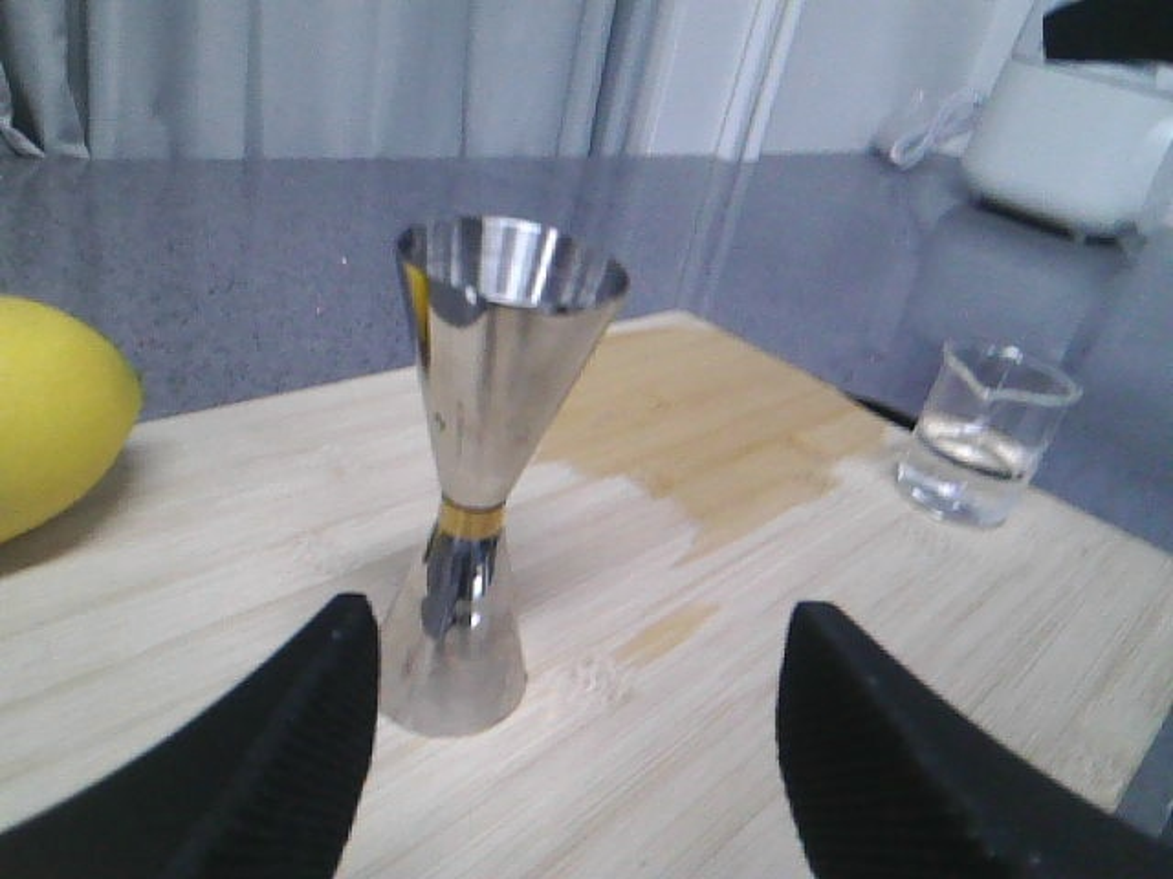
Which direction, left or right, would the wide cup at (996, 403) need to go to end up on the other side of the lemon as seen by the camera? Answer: left
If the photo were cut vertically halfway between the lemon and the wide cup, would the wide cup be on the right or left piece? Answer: right
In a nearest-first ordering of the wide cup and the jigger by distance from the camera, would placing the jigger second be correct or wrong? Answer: wrong
